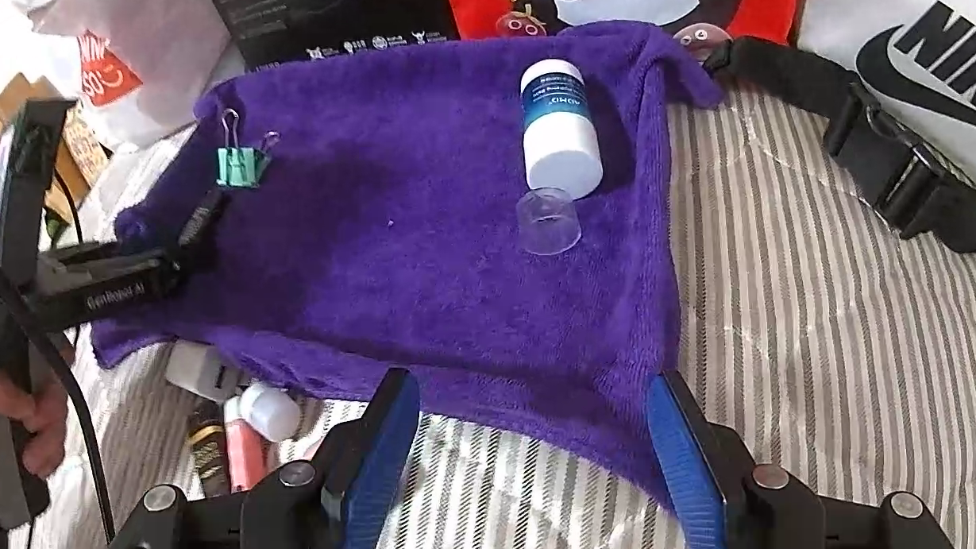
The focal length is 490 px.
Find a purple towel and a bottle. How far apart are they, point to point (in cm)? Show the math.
Purple towel: pixel (372, 250), depth ≈ 24.3 cm
Bottle: pixel (561, 146), depth ≈ 21.3 cm
Gap across the image ≈ 10.6 cm
Depth gap = 24.3 - 21.3 = 3.0 cm
Total distance = √(gap across the image² + depth gap²) = √(10.6² + 3.0²) = 11.0 cm
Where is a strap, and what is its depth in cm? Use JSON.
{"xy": [905, 183], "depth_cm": 18.7}
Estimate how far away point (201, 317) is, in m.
0.23
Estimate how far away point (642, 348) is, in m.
0.16
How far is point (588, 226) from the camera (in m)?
0.23
